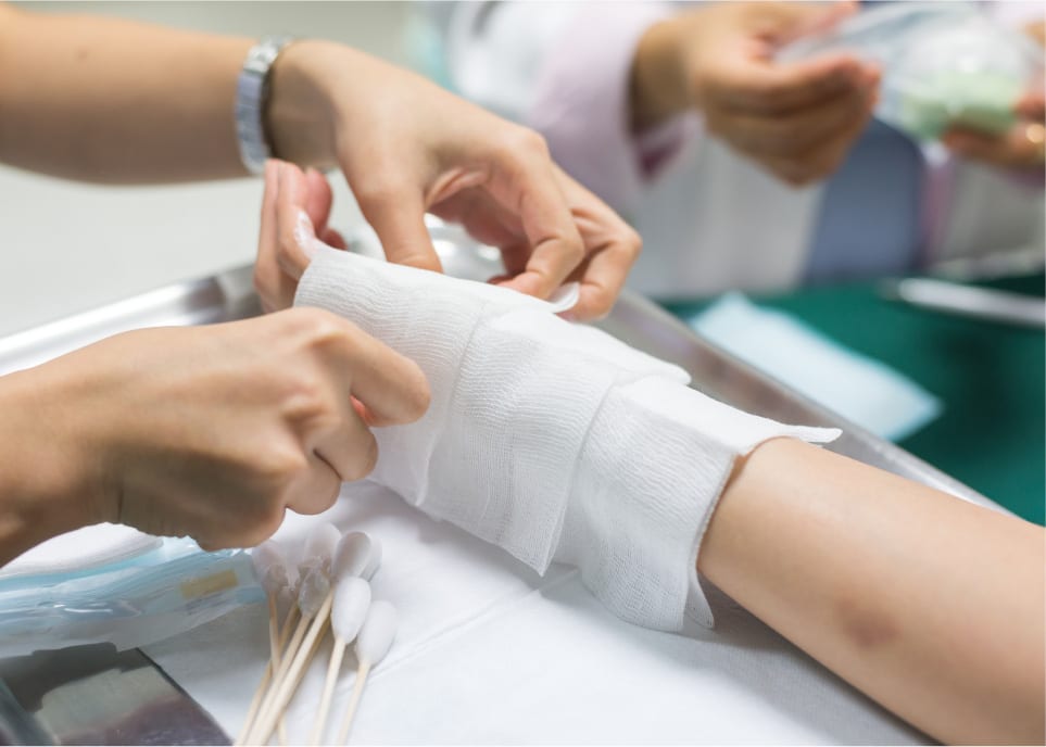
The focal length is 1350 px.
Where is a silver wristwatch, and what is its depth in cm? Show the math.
Position in the image: (255, 101)
Edge pixels: (247, 169), (264, 37)
Size in the image = sqrt((264 - 247)**2 + (169 - 37)**2) = 133 px
True size ~ 5.5 cm
Distance from the camera = focal length * true size / size in the image = 1350 * 5.5 / 133 = 55.8 cm
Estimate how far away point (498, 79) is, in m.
0.74
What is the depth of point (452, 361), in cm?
41.7
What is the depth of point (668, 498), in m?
0.39
